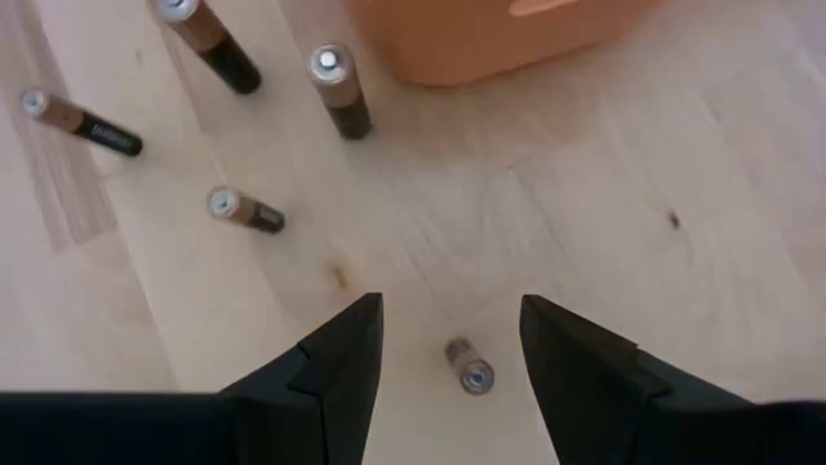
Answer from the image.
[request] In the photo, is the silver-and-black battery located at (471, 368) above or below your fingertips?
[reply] below
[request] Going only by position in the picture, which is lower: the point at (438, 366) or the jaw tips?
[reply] the point at (438, 366)
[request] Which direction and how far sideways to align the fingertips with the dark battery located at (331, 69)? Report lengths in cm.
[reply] left: 3.5
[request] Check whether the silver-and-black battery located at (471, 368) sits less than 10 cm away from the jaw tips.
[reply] yes
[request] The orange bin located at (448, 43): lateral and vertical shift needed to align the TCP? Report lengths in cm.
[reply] left: 0.1 and up: 6.6
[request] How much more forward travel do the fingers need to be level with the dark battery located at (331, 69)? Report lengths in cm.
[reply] 3.1
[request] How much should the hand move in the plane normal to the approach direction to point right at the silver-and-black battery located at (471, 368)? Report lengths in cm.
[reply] right: 1.0 and down: 4.5
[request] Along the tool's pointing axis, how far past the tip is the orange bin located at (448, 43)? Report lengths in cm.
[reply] 4.4
